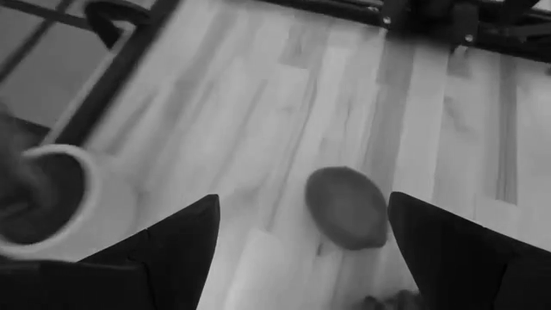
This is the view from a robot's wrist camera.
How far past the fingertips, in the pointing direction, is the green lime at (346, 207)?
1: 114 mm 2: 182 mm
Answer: 1
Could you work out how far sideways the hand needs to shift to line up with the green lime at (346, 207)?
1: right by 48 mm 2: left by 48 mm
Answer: 1
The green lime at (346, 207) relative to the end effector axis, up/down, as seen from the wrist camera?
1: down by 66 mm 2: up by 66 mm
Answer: 1
